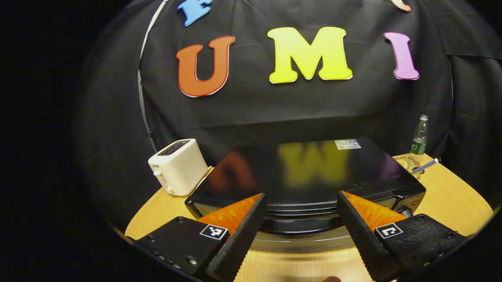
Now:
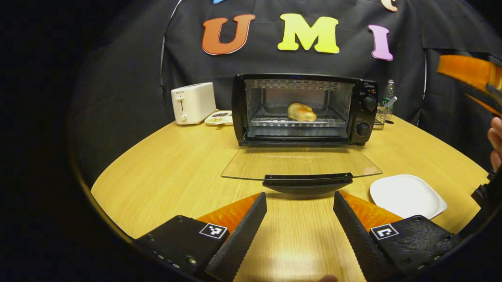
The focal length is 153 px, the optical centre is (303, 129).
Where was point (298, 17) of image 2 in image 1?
[291, 31]
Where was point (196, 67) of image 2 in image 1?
[178, 114]
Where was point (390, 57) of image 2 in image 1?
[415, 75]
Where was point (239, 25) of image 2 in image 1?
[216, 53]
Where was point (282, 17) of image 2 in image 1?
[270, 34]
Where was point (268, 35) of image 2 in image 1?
[255, 63]
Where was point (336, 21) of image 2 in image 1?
[343, 32]
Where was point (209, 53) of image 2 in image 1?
[188, 95]
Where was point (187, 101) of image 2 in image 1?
[166, 175]
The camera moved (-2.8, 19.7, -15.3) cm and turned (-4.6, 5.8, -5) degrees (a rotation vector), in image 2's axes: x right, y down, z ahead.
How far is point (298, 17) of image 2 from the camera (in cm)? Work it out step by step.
Same point in image 1: (291, 31)
Lens distortion: too large to triangulate
Depth ≈ 59.4 cm
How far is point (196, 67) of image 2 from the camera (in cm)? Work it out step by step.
Same point in image 1: (178, 114)
Lens distortion: too large to triangulate
Depth ≈ 59.1 cm
